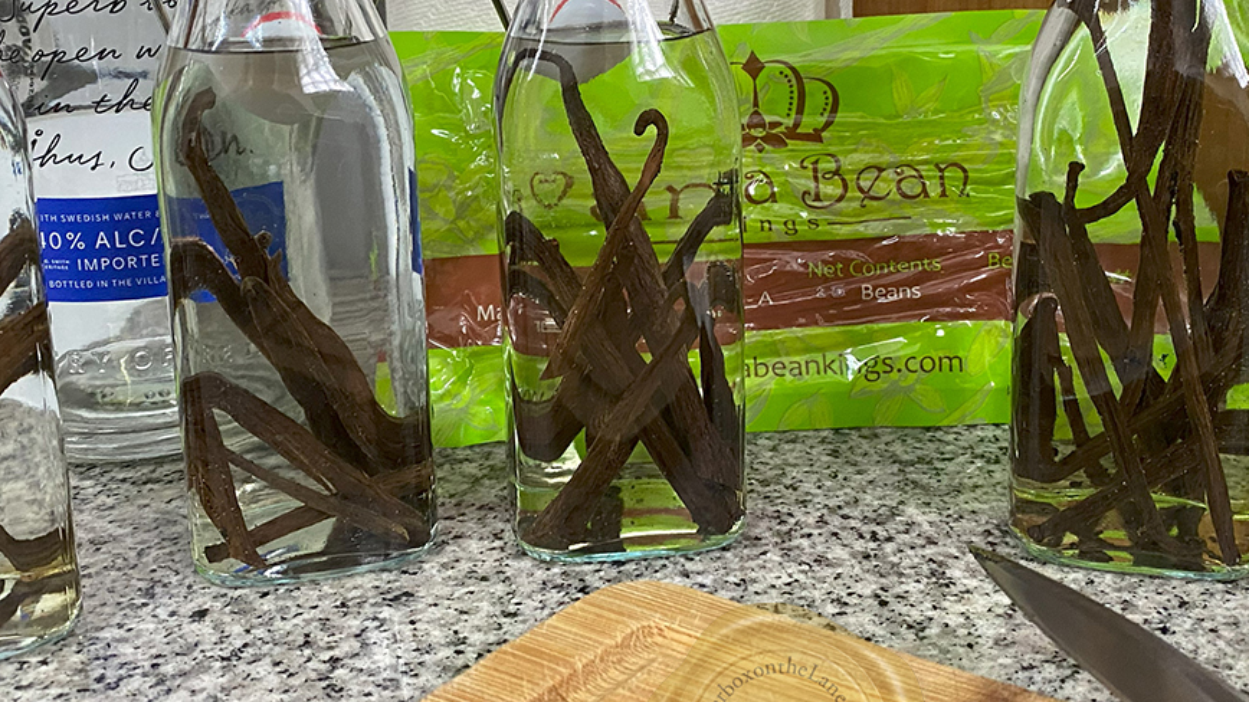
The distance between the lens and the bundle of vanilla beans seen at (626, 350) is 47.7 cm.
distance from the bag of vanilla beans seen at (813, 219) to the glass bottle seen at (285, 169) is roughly 13.8 cm
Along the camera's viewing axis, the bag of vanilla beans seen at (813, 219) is 54.1 cm out.
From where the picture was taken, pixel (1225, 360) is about 46.2 cm away.
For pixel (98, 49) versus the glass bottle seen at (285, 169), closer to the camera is the glass bottle seen at (285, 169).
